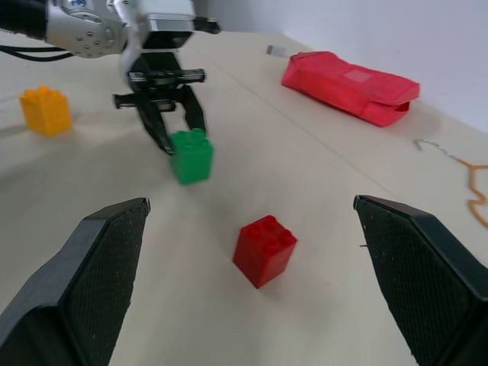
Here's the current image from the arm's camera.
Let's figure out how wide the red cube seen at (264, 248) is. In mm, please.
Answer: The red cube seen at (264, 248): about 48 millimetres.
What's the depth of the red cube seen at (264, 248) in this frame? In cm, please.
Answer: Depth: 20.6 centimetres.
